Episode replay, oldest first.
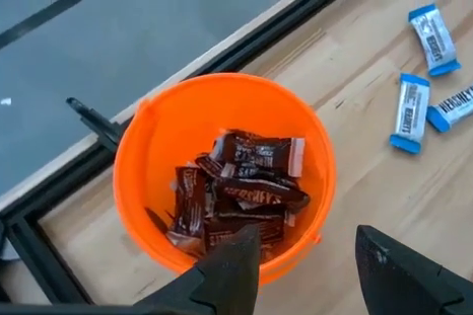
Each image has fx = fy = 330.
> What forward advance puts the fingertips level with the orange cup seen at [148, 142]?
Depth-wise, along the approach, the orange cup seen at [148, 142] lies in front of the fingers by 5.7 in.
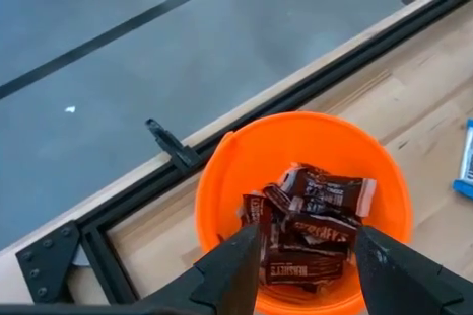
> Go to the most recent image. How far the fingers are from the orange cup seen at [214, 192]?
The Euclidean distance from the gripper fingertips to the orange cup seen at [214, 192] is 6.1 in.
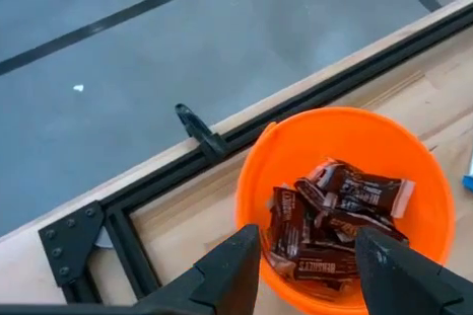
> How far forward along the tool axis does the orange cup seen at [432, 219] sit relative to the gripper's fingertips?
In the gripper's forward direction, the gap from the tips to the orange cup seen at [432, 219] measures 4.7 in.
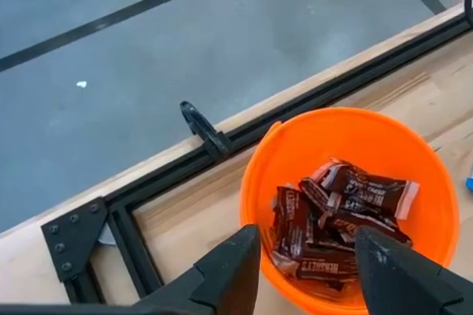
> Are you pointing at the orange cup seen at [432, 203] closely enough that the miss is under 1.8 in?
No.
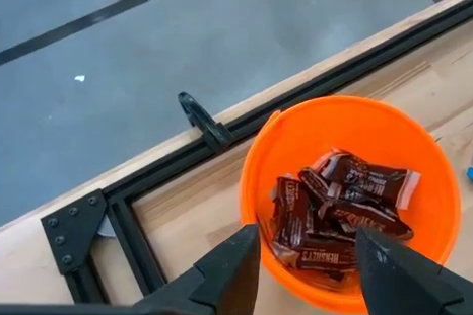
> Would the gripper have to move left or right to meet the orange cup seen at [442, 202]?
From the hand's current position, the orange cup seen at [442, 202] is to the right.
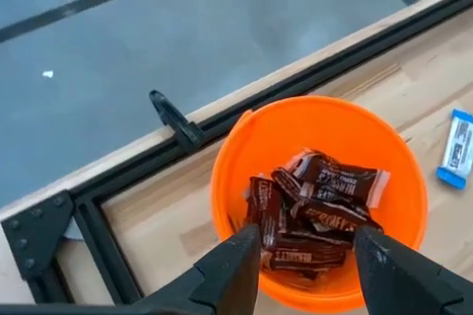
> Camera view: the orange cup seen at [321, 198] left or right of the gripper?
From the hand's current position, the orange cup seen at [321, 198] is to the right.
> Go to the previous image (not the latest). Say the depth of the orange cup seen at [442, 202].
Judging by eye, the orange cup seen at [442, 202] is 9.2 in from the camera.
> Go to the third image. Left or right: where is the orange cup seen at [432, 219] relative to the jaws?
For alignment with the orange cup seen at [432, 219], the direction of travel is right.
